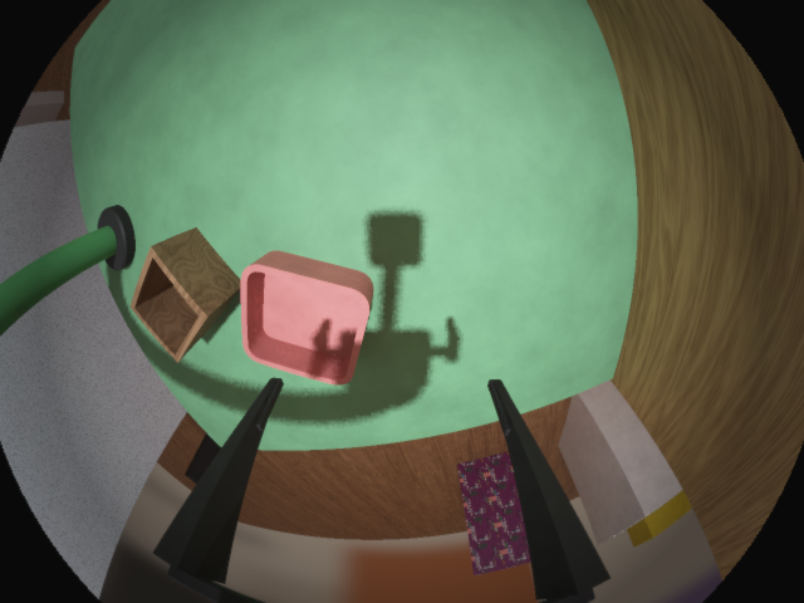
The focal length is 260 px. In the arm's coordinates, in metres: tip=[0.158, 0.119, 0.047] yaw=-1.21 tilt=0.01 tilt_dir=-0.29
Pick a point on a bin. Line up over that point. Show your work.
Bin: at (196, 284)
Going straight down, the gripper lands at: (390, 280)
Error right in the image ≈ -0.172 m
Error up in the image ≈ 0.024 m
Image right, in the arm's axes = (cos(yaw), sin(yaw)) = (cos(-1.21), sin(-1.21)) = (0.353, -0.936)
Image up, in the arm's axes = (-sin(yaw), cos(yaw)) = (0.936, 0.353)
Move = error right · image right + error up · image up = -0.172 · (0.353, -0.936) + 0.024 · (0.936, 0.353) = (-0.038, 0.169) m
Goal = tip + move = (0.158, 0.119) + (-0.038, 0.169) = (0.120, 0.288) m
Distance to move = √((-0.038)² + 0.169²) = 0.173 m
Already lined up (within 0.02 m)? 0.173 ≥ 0.02, so no
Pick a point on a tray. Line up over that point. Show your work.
Tray: at (304, 315)
Going straight down, the gripper lands at: (390, 280)
Error right in the image ≈ -0.089 m
Error up in the image ≈ -0.036 m
Image right, in the arm's axes = (cos(yaw), sin(yaw)) = (cos(-1.21), sin(-1.21)) = (0.353, -0.936)
Image up, in the arm's axes = (-sin(yaw), cos(yaw)) = (0.936, 0.353)
Move = error right · image right + error up · image up = -0.089 · (0.353, -0.936) + (-0.036) · (0.936, 0.353) = (-0.065, 0.071) m
Goal = tip + move = (0.158, 0.119) + (-0.065, 0.071) = (0.093, 0.190) m
Distance to move = √((-0.065)² + 0.071²) = 0.096 m
Already lined up (within 0.02 m)? 0.096 ≥ 0.02, so no
